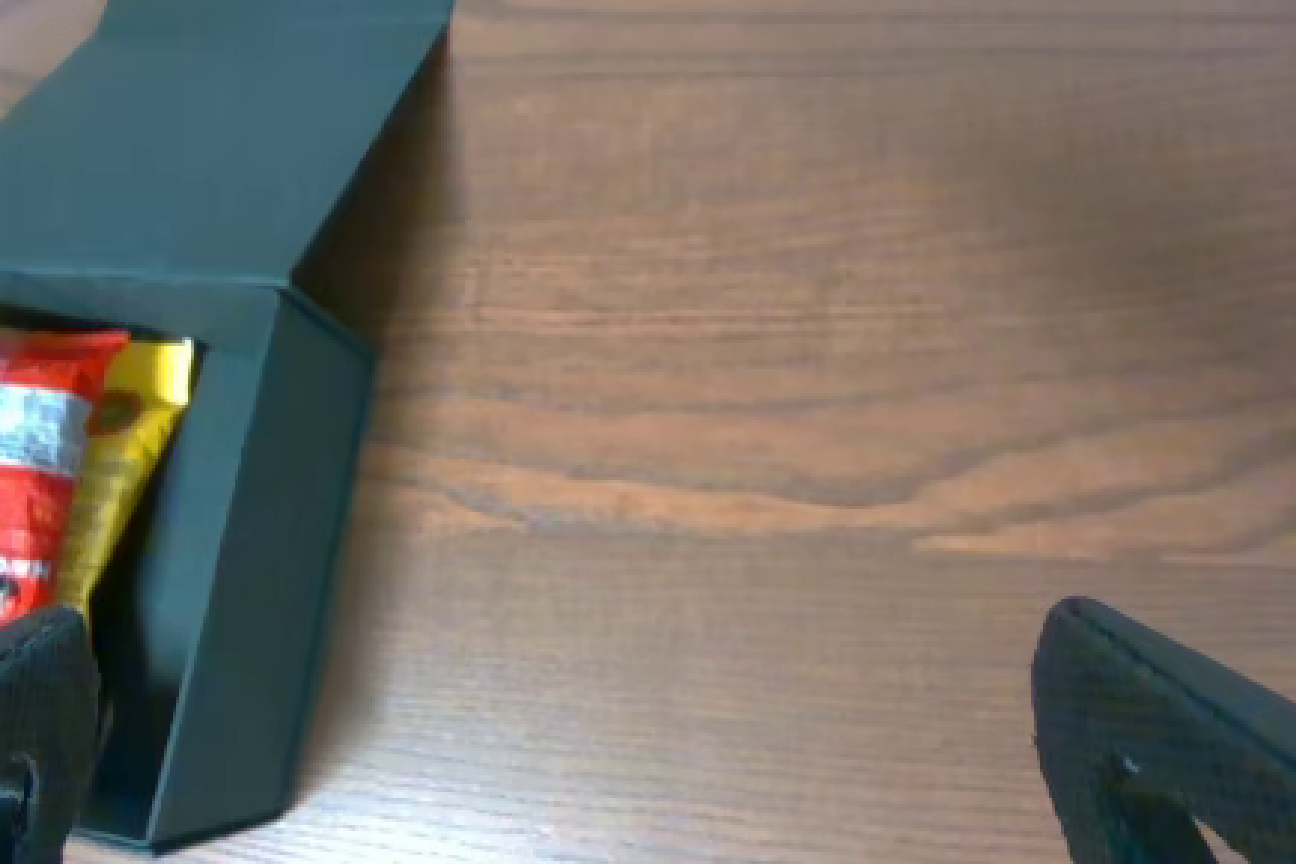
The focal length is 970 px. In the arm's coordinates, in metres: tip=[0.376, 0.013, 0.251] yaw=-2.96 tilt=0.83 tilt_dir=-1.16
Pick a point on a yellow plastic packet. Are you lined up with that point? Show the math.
Yellow plastic packet: pixel (147, 385)
Where the gripper would land if lowered straight down: (740, 696)
Error right in the image ≈ -0.237 m
Error up in the image ≈ 0.121 m
Image right, in the arm's axes = (cos(yaw), sin(yaw)) = (cos(-2.96), sin(-2.96)) = (-0.984, -0.181)
Image up, in the arm's axes = (-sin(yaw), cos(yaw)) = (0.181, -0.984)
Move = error right × image right + error up × image up = -0.237 × (-0.984, -0.181) + 0.121 × (0.181, -0.984) = (0.255, -0.076) m
Goal = tip + move = (0.376, 0.013) + (0.255, -0.076) = (0.631, -0.063) m
Length of the move = √(0.255² + (-0.076)²) = 0.266 m
Lined up (within 0.02 m)? 0.266 ≥ 0.02, so no
